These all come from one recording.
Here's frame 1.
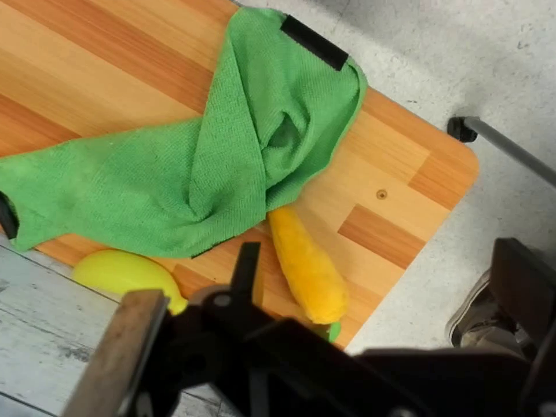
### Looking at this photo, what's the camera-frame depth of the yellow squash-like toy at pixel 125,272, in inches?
Around 13.5 inches.

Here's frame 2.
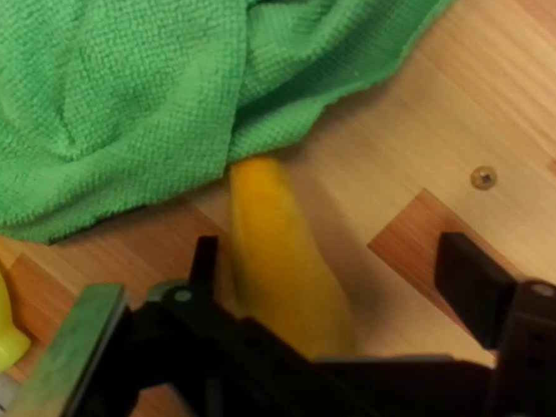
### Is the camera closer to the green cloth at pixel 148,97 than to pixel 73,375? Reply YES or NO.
NO

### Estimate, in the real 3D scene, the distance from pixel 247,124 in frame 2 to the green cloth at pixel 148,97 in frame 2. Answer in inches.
Roughly 1.3 inches in a straight line.

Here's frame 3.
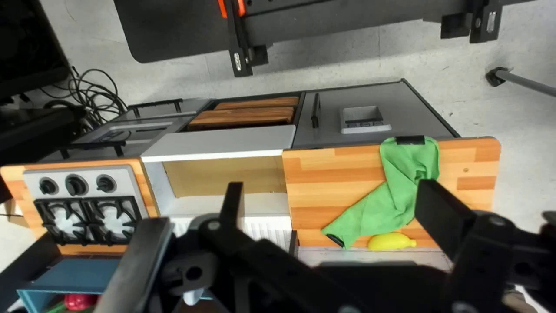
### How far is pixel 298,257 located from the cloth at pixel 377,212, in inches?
8.3 inches

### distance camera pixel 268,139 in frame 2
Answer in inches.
Pixel 268,139 in frame 2 sits about 6.1 inches away.

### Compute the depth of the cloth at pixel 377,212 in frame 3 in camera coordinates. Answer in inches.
Roughly 25.5 inches from the viewpoint.

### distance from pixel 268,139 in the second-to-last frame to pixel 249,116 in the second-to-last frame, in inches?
That's roughly 0.4 inches.

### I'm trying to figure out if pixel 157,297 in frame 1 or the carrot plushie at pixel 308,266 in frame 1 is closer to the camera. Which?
The nearer one is pixel 157,297 in frame 1.

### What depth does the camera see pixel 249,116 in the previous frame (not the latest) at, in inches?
Pixel 249,116 in the previous frame (not the latest) sits about 6.1 inches away.

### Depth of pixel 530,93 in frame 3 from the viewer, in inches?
Its depth is about 44.1 inches.

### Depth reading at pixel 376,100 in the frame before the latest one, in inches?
6.5 inches or so.

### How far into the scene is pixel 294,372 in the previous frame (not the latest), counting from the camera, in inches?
3.3 inches or so.

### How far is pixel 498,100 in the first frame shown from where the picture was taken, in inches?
Maybe 34.8 inches.

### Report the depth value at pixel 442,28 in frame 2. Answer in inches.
The depth is 6.3 inches.

